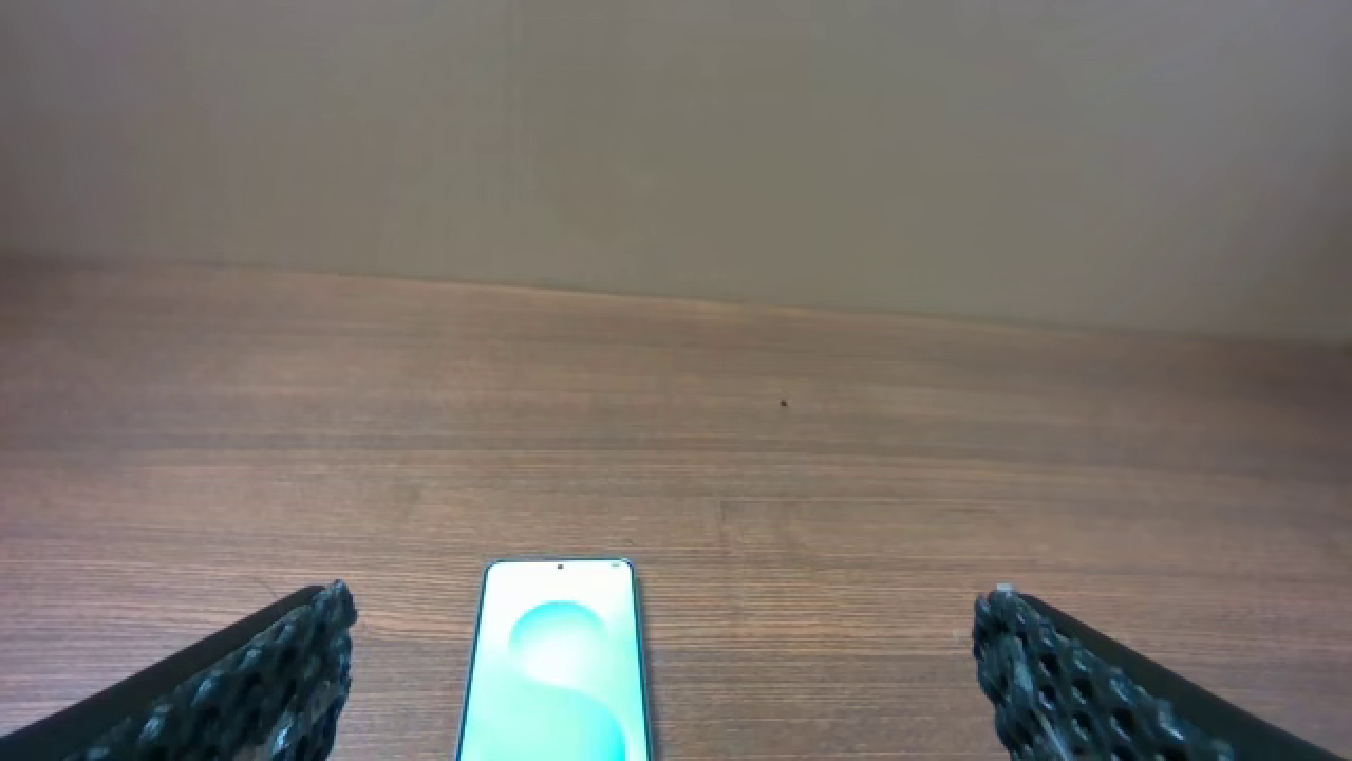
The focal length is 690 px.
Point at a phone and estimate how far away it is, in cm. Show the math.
Pixel: (556, 690)
Endpoints: (472, 659), (643, 659)
Apparent size = 643 - 472 = 171 px
True size ≈ 6.9 cm
Depth = focal length * true size / apparent size = 690 * 6.9 / 171 = 27.8 cm
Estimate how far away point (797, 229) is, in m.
0.606
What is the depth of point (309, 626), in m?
0.087
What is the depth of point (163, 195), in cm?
55.1
